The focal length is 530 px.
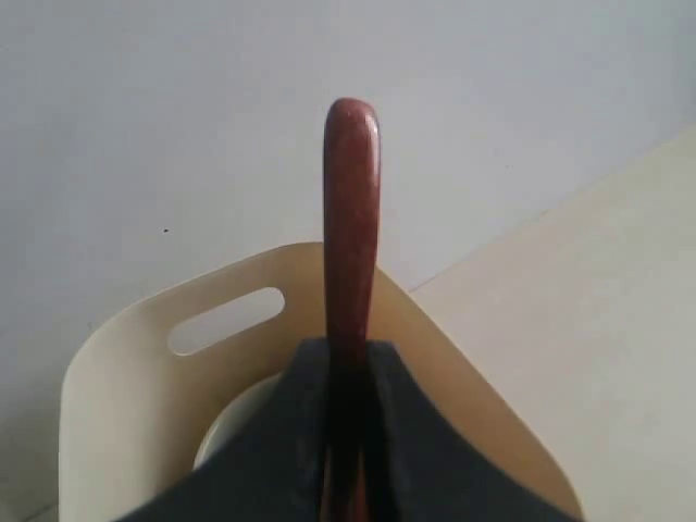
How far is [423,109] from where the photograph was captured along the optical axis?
41.4 centimetres

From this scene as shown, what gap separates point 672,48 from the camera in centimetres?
56.3

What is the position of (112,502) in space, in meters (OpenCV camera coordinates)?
(-0.112, 0.128, 0.261)

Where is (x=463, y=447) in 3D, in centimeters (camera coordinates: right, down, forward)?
(1.7, 3.0, 7.6)

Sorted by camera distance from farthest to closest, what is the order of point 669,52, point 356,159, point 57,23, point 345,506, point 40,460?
point 669,52 > point 40,460 > point 57,23 > point 345,506 > point 356,159

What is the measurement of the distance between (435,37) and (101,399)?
32.0 cm

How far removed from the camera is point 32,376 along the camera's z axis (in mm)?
334

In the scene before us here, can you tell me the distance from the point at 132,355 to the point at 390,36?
10.43 inches

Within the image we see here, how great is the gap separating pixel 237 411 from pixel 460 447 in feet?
0.960

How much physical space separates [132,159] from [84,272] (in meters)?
0.075

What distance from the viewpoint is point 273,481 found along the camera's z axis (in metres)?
0.066

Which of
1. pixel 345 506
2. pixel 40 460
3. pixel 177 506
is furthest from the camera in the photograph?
pixel 40 460

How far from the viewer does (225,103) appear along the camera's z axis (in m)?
0.326

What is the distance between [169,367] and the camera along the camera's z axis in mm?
342

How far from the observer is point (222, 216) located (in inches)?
14.13

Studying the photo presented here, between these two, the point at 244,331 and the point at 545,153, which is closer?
the point at 244,331

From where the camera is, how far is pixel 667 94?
59.8cm

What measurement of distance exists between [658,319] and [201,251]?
1.185 ft

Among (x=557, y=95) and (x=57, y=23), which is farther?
(x=557, y=95)

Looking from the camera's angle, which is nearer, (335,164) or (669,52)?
(335,164)

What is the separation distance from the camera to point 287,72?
33.9 cm

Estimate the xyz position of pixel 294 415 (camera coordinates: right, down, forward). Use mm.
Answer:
(-8, 28, 83)

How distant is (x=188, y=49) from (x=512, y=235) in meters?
0.373
